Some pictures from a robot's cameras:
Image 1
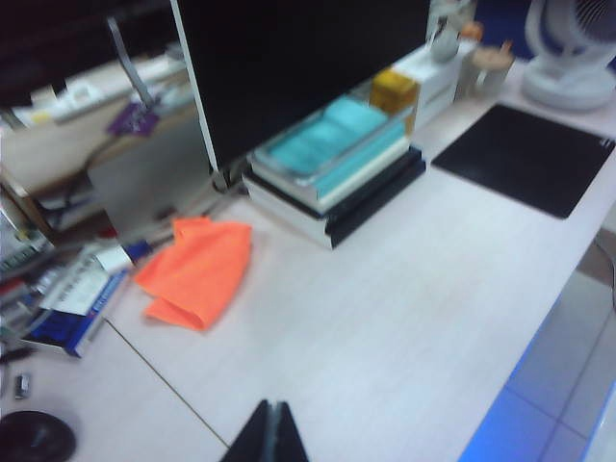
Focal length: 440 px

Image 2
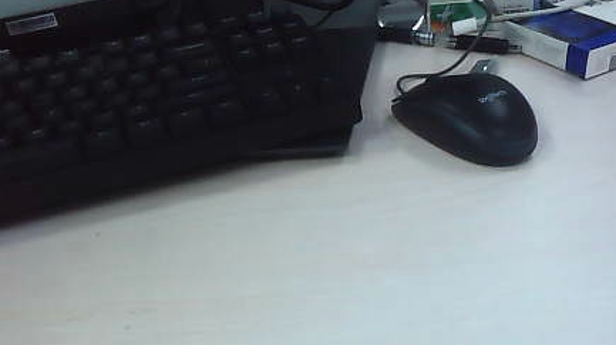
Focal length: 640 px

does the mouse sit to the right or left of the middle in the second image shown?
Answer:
right
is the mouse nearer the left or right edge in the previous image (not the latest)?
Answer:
left
